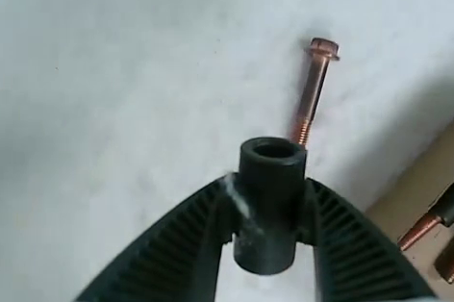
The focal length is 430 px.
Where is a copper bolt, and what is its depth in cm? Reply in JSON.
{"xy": [324, 50], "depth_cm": 22.0}
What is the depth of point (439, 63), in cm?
23.9
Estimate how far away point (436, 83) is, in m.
0.239
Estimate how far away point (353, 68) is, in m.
0.233
